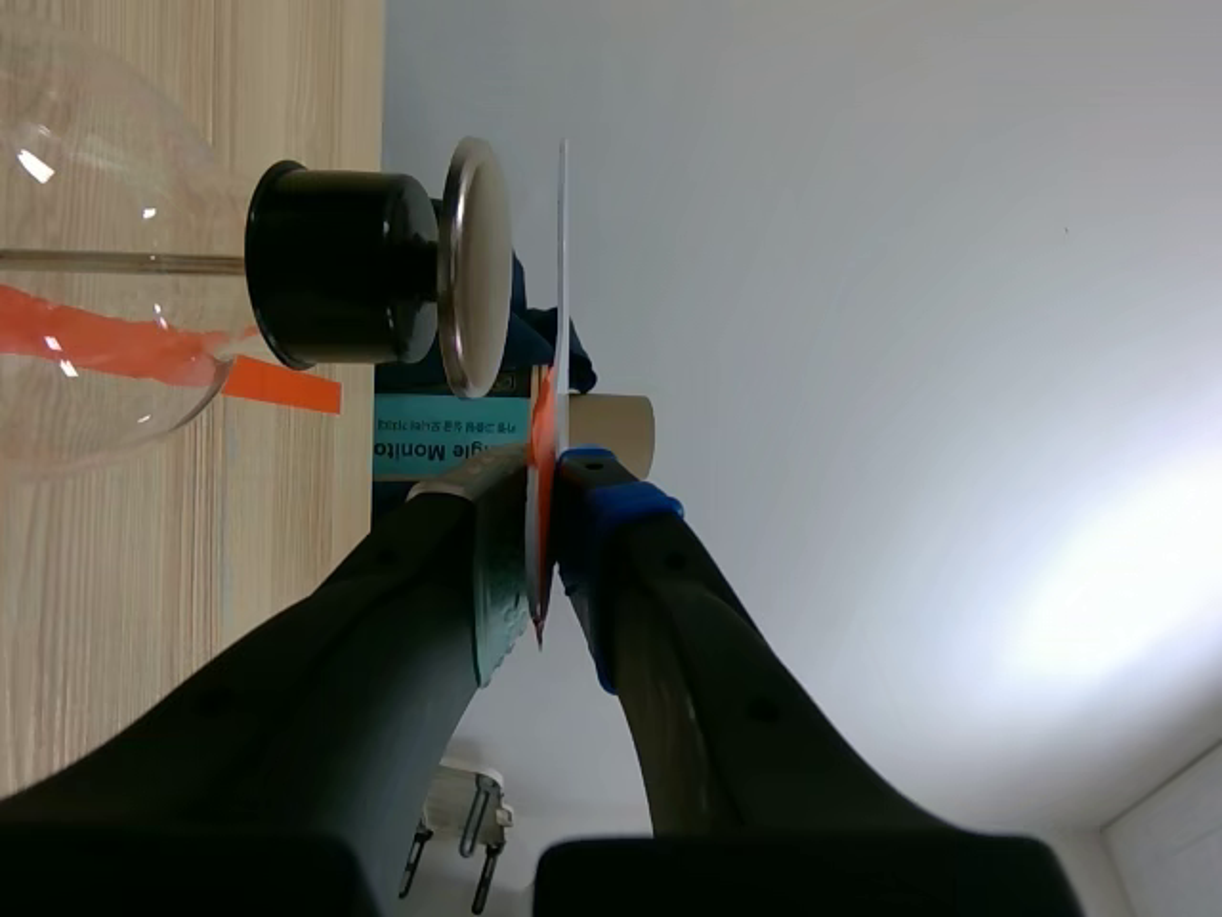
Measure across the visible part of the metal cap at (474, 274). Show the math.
Actual size ≈ 4.8 cm
Opposite edges: (474, 140), (474, 396)
Size in the image = 396 - 140 = 256 px
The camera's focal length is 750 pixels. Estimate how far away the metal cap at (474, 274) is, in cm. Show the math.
Distance from the camera = focal length × actual size / size in the image = 750 × 4.8 / 256 = 14.1 cm
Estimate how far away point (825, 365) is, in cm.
121.3
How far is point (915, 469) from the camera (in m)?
1.353
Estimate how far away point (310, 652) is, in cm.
7.1
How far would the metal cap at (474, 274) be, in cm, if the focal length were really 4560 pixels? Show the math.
Distance from the camera = focal length × actual size / size in the image = 4560 × 4.8 / 256 = 85.5 cm
